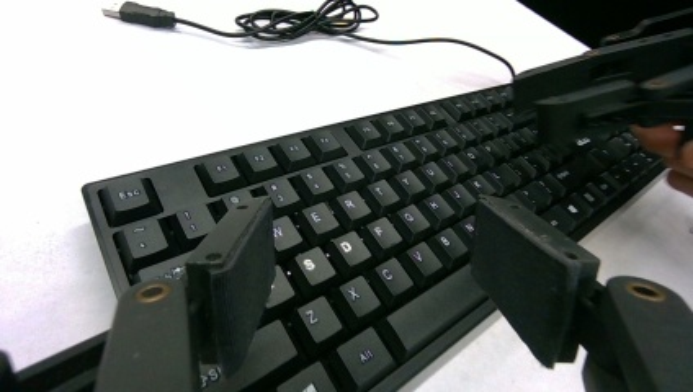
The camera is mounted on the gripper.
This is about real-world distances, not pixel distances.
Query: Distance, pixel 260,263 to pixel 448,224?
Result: 119 mm
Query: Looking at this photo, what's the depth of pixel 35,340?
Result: 120 mm
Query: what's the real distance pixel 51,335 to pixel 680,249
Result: 366 mm
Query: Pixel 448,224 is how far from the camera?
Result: 183 mm
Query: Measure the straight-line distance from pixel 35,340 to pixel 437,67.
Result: 329 mm
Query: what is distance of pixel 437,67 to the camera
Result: 329 mm
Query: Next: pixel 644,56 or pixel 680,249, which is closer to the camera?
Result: pixel 644,56
